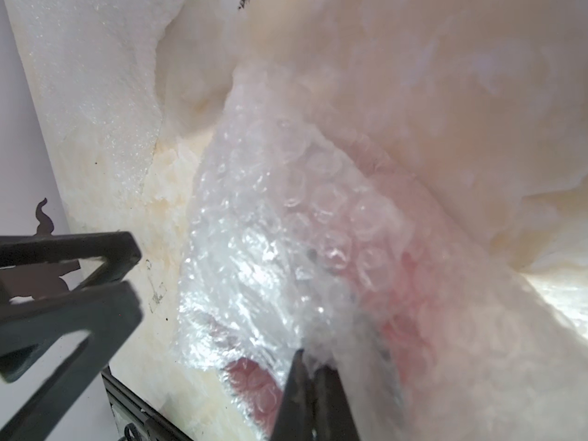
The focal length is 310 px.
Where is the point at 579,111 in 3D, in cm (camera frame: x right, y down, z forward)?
(10.5, -3.7, 10.4)

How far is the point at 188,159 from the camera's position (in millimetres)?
281

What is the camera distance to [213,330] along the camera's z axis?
0.129m

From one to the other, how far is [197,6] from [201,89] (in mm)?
54

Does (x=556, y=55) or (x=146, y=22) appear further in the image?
(x=146, y=22)

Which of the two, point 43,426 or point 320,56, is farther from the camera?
point 320,56

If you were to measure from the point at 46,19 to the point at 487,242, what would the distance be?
56.7 centimetres

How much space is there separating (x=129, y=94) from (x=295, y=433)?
34.1 cm

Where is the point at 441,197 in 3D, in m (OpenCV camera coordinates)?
(0.071, -0.011, 0.145)

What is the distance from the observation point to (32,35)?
0.478 m

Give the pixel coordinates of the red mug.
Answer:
(401, 307)

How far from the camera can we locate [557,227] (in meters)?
0.119

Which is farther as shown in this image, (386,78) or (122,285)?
(386,78)

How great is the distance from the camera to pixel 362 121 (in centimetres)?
16.1

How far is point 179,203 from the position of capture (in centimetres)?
31.0

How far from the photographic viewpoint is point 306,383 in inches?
3.21

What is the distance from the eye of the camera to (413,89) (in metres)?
0.140

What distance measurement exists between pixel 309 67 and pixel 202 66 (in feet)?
0.339
